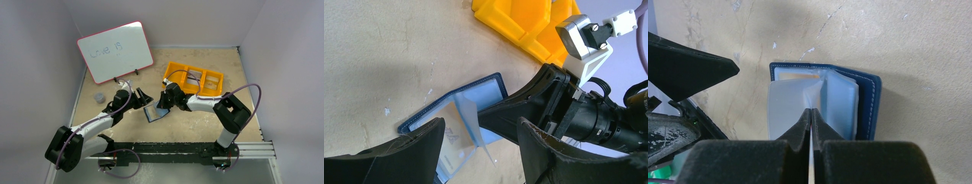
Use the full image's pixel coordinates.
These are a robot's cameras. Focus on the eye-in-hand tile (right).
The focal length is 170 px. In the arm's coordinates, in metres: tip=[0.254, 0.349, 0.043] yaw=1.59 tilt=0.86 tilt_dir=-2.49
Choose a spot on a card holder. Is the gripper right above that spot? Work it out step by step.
Card holder: at (868, 92)
Spot straight below the gripper: (824, 105)
Error right in the picture ≈ 0.042 m
Error up in the picture ≈ 0.019 m
Picture right, in the arm's axes = (cos(yaw), sin(yaw)) = (cos(1.59), sin(1.59)) = (-0.019, 1.000)
Picture up, in the arm's axes = (-sin(yaw), cos(yaw)) = (-1.000, -0.019)
Move = error right × picture right + error up × picture up = 0.042 × (-0.019, 1.000) + 0.019 × (-1.000, -0.019) = (-0.020, 0.042) m
Target = tip + move = (0.254, 0.349) + (-0.020, 0.042) = (0.234, 0.391) m
Distance to move = √((-0.020)² + 0.042²) = 0.047 m
Lined up (within 0.02 m)? 0.047 ≥ 0.02, so no
